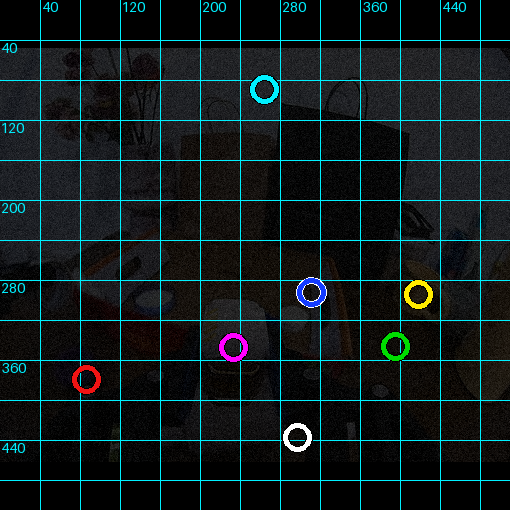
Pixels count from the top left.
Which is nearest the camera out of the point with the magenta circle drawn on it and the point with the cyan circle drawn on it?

point with the magenta circle drawn on it

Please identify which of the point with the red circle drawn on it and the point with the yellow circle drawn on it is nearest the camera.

point with the red circle drawn on it

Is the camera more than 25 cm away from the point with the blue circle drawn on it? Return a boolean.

true

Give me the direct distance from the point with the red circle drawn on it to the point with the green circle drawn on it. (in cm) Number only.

40.5

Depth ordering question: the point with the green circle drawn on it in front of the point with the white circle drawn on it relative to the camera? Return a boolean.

false

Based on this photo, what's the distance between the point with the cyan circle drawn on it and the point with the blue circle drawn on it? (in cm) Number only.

43.6

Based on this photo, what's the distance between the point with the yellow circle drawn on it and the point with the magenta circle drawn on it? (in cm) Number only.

39.9

